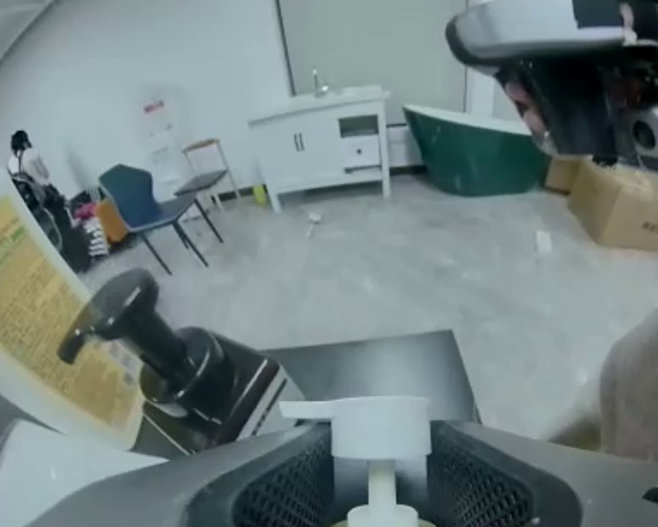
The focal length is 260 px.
Question: Where along the depth axis is the spot at pixel 541,269, counting from the camera?
Answer: Looks like 122cm.

Question: Where along the depth axis is the black pump dispenser at 152,341, counting from the camera?
Answer: Looks like 10cm.

Question: Where along the depth axis is the spot at pixel 341,278, counting from the camera?
Answer: Looks like 152cm.

